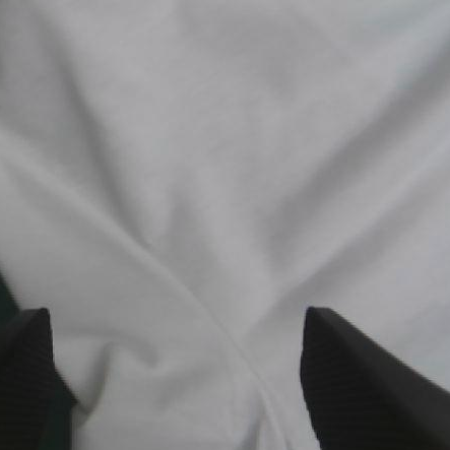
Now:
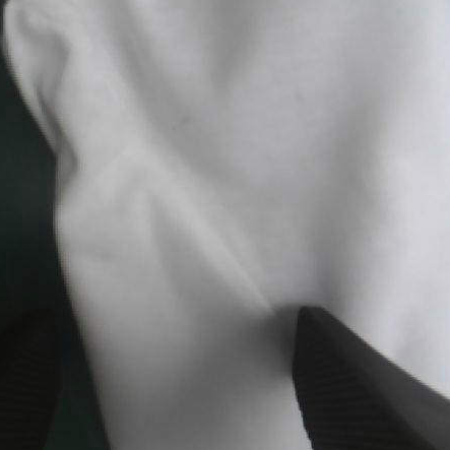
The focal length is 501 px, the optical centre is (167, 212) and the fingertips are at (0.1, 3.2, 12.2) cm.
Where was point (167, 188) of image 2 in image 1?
[5, 148]
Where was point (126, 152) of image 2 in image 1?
out of view
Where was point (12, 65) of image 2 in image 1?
out of view
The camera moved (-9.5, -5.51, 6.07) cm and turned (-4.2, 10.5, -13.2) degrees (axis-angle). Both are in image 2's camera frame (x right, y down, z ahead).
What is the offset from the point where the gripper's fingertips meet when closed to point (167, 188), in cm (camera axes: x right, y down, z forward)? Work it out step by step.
Match in image 1: (5, 148)
Lens distortion: small
With the camera's turn undone = (5, 148) rotated by (4.2, -10.5, 13.2) degrees = (-81, 54)
Shift in x = -81 - 167 = -248 px
Pixels from centre = -81 - 167 = -248 px
Depth = (focal length * move right - pixels from centre * move ahead) / shift = (501 * (-9.5) - (-248) * 6.07) / (-248) = (-4759.5 - (-1505.36)) / (-248) = -3254.14 / (-248) = 13.1 cm
Right of the camera = (x - centre x) * depth / focal length = (167 - 167) * 13.1 / 501 = 0.0 cm
Down from the camera = (y - centre y) * depth / focal length = (188 - 212) * 13.1 / 501 = -0.6 cm
Offset = (right, down, depth) - fingertips = (0.0, -0.6, 13.1) - (0.1, 3.2, 12.2) = (-0.1, -3.8, 0.9) cm
Between the fingers? no
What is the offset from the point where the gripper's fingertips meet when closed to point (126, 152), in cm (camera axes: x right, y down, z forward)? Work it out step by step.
Match in image 1: out of view, so can't triangulate
Depth by eye ~ 11.9 cm
Right of the camera = (x - centre x) * depth / focal length = (126 - 167) * 11.9 / 501 = -1.0 cm
Down from the camera = (y - centre y) * depth / focal length = (152 - 212) * 11.9 / 501 = -1.4 cm
Offset = (right, down, depth) - fingertips = (-1.0, -1.4, 11.9) - (0.1, 3.2, 12.2) = (-1.1, -4.6, -0.3) cm
Between the fingers? no
